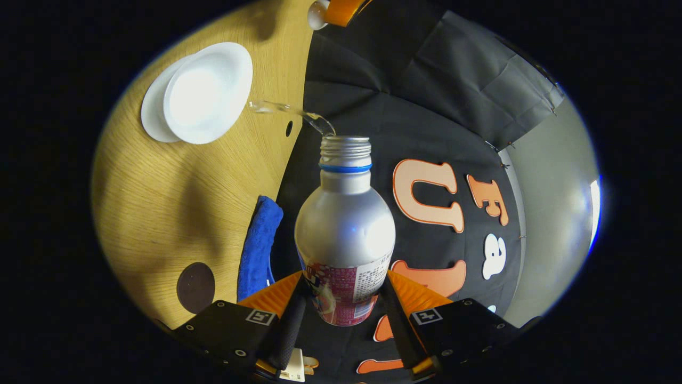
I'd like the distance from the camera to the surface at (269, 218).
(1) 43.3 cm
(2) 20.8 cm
1
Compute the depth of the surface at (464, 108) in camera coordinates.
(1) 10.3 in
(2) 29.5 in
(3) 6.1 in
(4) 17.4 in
2
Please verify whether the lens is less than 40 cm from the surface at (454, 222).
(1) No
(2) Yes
1
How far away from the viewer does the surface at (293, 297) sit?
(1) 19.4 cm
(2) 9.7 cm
2
